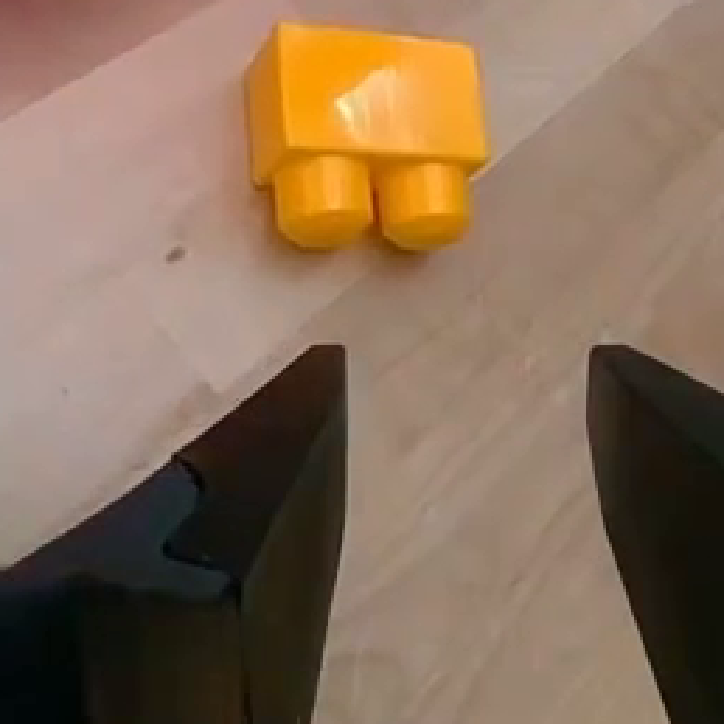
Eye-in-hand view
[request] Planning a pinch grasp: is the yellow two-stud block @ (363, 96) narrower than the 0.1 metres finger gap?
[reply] yep
